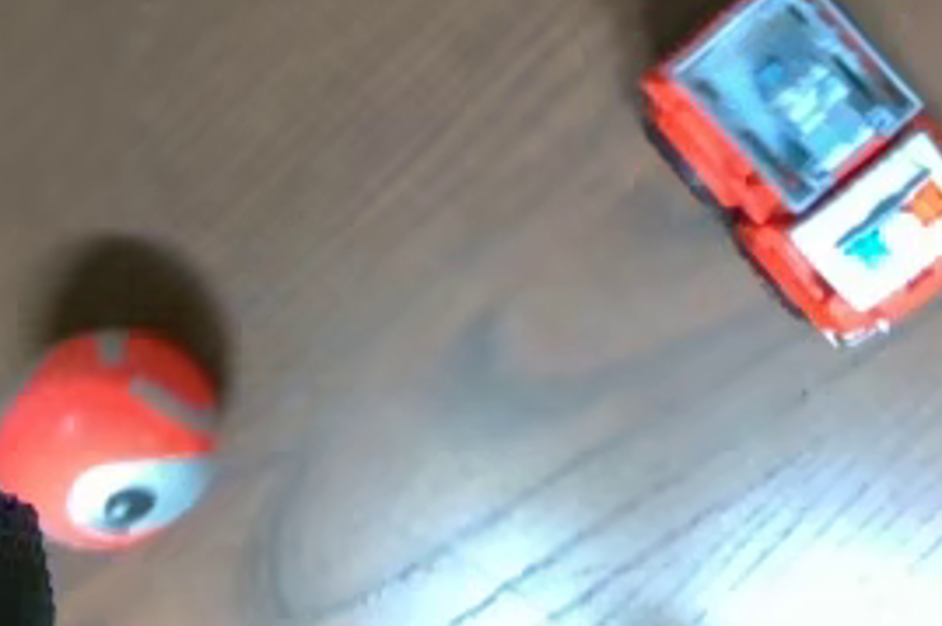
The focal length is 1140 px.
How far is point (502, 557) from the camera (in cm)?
34.9
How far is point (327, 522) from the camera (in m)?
0.349
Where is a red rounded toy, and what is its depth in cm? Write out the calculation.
Location: (106, 442)
Endpoints: (40, 367), (183, 510)
Apparent size = √((183 - 40)² + (510 - 367)²) = 202 px
Real size ≈ 5.3 cm
Depth = focal length · real size / apparent size = 1140 · 5.3 / 202 = 29.9 cm
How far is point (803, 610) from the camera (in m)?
0.350
